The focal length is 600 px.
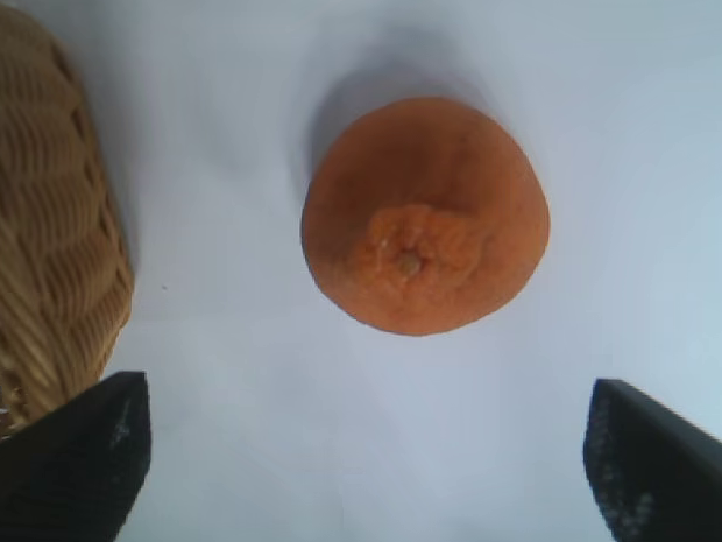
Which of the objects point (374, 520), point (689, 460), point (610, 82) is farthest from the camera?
point (374, 520)

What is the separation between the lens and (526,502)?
0.874 feet

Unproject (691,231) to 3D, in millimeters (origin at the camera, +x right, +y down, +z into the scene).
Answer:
(119, -14, 215)

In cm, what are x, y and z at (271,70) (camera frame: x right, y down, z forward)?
(-3.4, -7.6, 22.6)

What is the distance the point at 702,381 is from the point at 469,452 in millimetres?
96

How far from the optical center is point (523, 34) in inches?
8.19

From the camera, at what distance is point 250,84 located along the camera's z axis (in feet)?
0.751

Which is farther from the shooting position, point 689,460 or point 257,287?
point 257,287

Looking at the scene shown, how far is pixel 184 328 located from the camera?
0.268m

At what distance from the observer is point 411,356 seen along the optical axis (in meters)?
0.251

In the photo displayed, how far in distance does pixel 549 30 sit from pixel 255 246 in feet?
0.452

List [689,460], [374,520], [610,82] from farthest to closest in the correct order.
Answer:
1. [374,520]
2. [610,82]
3. [689,460]

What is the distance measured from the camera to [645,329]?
227 millimetres

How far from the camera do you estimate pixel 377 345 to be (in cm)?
25.2

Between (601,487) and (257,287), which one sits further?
(257,287)

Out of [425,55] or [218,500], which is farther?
[218,500]

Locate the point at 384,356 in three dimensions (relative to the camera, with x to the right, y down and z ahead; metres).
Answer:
(0.010, 0.036, 0.253)

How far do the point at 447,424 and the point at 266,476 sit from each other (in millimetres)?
92

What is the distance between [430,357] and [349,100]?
0.356 ft

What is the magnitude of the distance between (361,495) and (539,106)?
0.621ft

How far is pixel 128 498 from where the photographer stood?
114 mm

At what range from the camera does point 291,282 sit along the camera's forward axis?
25.1cm

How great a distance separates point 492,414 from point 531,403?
0.017m
